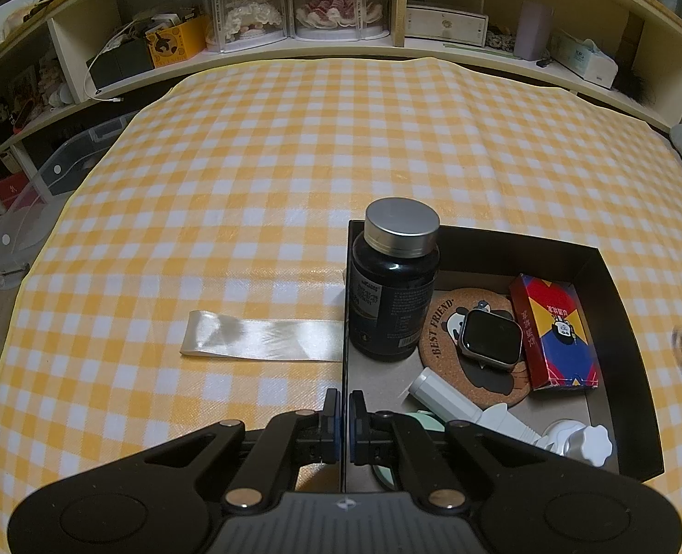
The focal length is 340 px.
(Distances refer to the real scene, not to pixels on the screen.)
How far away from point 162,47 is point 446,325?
757 millimetres

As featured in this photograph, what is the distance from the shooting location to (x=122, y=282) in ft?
0.858

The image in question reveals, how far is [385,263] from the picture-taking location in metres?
0.180

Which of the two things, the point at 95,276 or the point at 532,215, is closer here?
the point at 95,276

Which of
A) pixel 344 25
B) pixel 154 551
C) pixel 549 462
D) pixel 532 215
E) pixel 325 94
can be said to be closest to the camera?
pixel 154 551

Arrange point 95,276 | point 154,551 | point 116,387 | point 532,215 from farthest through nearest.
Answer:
point 532,215 > point 95,276 > point 116,387 > point 154,551

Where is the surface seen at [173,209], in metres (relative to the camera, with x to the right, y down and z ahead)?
(-0.167, -0.071, 0.311)

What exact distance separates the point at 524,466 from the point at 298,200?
29.2 cm

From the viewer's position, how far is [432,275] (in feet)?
0.609

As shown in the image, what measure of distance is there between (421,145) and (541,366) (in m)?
0.275

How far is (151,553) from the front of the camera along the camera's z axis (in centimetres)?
3.6

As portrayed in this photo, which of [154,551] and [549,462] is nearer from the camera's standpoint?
[154,551]

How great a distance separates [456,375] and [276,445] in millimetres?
170

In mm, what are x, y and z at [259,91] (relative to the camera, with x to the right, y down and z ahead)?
(-119, -277, 445)

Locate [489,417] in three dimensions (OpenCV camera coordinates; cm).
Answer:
(9.1, 8.4, 18.3)

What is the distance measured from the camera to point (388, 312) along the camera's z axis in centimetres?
19.4

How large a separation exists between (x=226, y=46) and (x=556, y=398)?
30.10 inches

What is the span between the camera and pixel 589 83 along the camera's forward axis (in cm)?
51.9

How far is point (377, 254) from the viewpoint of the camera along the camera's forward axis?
0.597ft

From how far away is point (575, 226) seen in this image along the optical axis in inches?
12.27

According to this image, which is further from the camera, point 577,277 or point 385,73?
point 385,73

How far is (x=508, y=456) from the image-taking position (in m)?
0.071

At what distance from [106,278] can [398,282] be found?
0.853 feet
